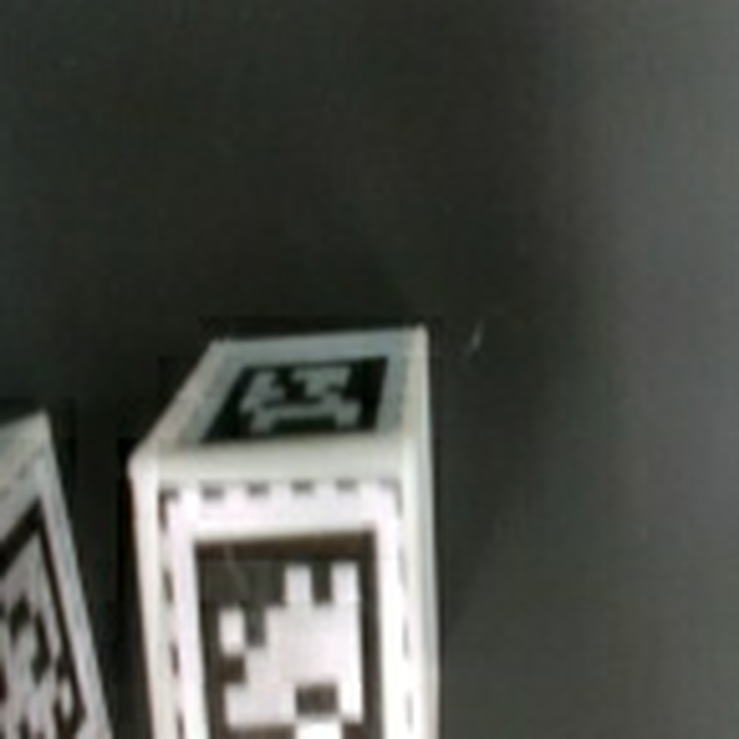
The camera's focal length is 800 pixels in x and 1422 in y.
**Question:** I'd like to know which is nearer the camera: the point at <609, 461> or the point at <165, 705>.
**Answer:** the point at <165, 705>

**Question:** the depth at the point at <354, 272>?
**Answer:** The point at <354, 272> sits about 11.3 cm away.

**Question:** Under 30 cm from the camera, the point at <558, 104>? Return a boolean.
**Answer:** true

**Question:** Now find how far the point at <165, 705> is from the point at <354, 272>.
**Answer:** approx 4.1 cm

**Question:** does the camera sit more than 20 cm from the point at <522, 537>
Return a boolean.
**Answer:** false

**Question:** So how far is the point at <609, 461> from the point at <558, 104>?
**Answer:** Estimated: 3.0 cm.

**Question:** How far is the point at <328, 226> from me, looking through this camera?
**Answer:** That's 11.2 cm.

